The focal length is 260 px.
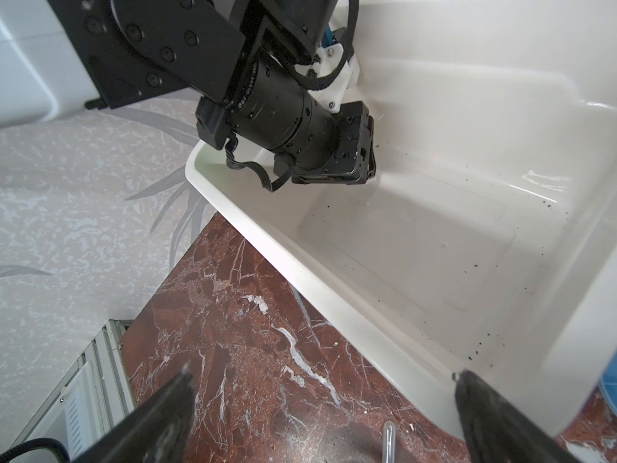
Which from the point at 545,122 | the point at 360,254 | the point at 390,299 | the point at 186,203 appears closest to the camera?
the point at 545,122

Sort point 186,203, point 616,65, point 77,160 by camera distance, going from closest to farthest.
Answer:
point 616,65 < point 77,160 < point 186,203

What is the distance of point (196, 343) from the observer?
0.404 meters

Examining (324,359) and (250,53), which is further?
(324,359)

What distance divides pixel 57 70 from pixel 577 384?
222 mm

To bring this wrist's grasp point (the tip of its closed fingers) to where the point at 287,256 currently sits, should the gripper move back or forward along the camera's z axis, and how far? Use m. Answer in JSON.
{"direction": "forward", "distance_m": 0.069}

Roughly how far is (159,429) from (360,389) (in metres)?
0.237

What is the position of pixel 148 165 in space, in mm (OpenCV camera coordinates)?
(-282, -109, 479)

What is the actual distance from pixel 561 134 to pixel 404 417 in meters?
0.268

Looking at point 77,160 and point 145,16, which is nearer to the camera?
point 145,16

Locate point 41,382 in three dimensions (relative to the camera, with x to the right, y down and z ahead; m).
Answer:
(-0.497, 0.265, 0.511)

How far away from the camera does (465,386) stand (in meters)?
0.084

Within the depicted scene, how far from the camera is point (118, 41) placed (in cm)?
11.9

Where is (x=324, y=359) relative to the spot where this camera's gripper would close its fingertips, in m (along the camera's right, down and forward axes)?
(0.015, 0.087, 0.206)

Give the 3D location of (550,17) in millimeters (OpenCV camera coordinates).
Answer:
(157, -129, 162)

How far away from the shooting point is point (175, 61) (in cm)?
13.0

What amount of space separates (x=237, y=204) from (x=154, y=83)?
0.099 metres

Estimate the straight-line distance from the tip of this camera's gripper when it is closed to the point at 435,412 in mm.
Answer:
47

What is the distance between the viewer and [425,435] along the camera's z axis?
0.226 metres

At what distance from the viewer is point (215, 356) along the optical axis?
37.7cm

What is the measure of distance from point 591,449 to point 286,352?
0.905 ft

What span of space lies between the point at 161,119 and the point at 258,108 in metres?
0.374

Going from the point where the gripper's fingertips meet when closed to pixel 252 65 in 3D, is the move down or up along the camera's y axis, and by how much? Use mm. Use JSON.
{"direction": "up", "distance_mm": 148}

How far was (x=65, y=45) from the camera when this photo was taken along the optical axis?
0.362ft

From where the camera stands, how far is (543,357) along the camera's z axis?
0.091 m

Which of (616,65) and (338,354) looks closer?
(616,65)

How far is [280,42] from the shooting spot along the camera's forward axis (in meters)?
0.173
